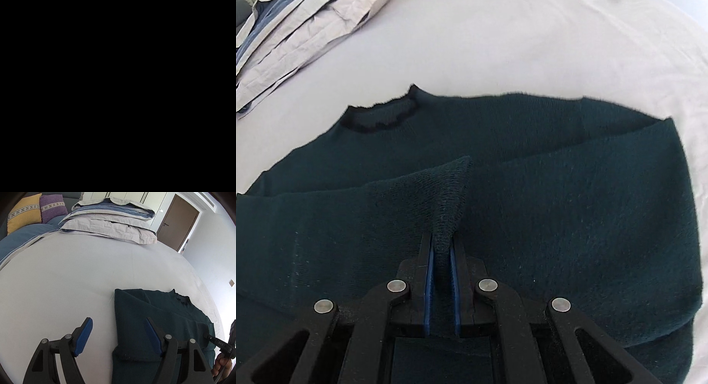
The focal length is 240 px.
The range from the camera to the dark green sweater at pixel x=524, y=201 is 147 mm.
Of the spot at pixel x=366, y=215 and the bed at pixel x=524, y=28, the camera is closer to the spot at pixel x=366, y=215.
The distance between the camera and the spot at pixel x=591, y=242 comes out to 124 mm.
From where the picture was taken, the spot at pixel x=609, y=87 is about 188 mm away.
